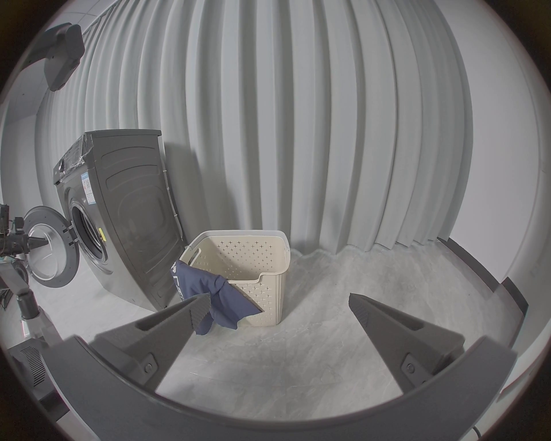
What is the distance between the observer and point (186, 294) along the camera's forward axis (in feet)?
1.336

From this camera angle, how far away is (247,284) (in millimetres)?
435

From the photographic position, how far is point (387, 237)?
969 mm

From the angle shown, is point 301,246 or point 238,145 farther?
point 301,246

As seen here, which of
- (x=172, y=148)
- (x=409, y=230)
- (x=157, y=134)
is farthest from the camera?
(x=409, y=230)

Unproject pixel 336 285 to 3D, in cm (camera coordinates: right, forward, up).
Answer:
(33.8, 76.3, -36.8)

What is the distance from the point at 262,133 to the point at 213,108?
30.9cm

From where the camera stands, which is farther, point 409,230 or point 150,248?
point 409,230

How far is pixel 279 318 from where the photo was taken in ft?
1.814

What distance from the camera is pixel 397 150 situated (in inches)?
27.38

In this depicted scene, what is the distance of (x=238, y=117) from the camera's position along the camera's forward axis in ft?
2.069

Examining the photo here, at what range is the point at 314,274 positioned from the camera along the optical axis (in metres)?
0.857

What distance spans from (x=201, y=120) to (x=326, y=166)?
720mm

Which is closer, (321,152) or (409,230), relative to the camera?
(321,152)

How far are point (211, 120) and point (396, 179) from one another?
116.5 cm

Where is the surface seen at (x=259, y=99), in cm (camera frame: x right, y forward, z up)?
(-8.5, 64.0, 62.4)

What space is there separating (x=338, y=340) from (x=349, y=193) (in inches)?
29.32

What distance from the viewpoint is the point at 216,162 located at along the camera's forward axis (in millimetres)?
786

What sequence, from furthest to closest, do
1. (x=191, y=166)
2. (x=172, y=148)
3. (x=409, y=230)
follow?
(x=409, y=230) → (x=191, y=166) → (x=172, y=148)

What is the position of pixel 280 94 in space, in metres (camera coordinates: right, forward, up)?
(0.022, 0.587, 0.605)

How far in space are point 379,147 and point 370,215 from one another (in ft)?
1.404

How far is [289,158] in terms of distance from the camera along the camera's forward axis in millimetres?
772

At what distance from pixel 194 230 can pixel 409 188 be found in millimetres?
1481
